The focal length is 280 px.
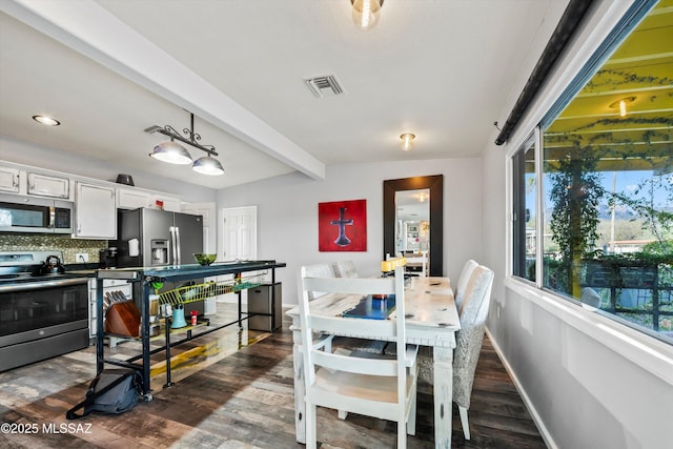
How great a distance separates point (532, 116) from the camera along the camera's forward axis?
205 centimetres

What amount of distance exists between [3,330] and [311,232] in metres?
3.88

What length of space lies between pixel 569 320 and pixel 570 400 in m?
0.42

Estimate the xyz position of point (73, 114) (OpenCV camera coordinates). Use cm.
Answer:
(-267, -112, 283)

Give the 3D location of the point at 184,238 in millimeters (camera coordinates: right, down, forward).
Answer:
(-2510, 226, 4605)

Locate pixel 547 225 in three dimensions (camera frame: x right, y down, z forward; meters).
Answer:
(1.49, 0.01, 1.97)

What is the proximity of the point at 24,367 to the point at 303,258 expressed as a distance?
364 centimetres

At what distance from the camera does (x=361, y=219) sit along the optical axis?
4891 mm

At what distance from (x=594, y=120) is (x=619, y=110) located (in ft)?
0.70

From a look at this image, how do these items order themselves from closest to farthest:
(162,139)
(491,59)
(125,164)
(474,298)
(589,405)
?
(589,405) → (474,298) → (491,59) → (162,139) → (125,164)

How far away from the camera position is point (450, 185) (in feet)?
14.4

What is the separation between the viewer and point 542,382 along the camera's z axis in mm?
1798

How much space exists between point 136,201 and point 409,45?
14.1 ft

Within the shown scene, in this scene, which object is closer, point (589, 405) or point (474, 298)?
point (589, 405)

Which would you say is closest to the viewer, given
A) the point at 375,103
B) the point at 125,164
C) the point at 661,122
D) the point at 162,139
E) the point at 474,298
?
the point at 661,122

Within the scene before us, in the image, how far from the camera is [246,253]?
5.72 m

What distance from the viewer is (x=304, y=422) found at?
1.71 metres

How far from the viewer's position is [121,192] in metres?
4.03

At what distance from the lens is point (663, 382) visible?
33.8 inches

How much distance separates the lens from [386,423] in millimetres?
1896

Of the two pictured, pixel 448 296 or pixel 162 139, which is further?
pixel 162 139

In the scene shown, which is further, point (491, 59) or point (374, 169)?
point (374, 169)

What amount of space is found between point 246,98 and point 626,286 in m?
2.96
